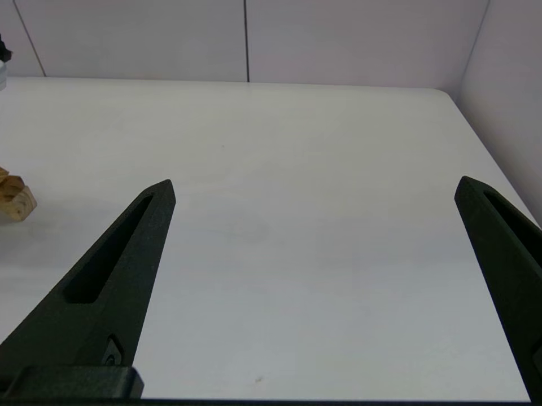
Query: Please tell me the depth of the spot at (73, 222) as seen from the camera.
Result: 37.8 cm.
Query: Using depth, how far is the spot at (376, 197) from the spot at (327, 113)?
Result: 21.4 cm.
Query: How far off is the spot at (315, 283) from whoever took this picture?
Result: 31.0 cm.
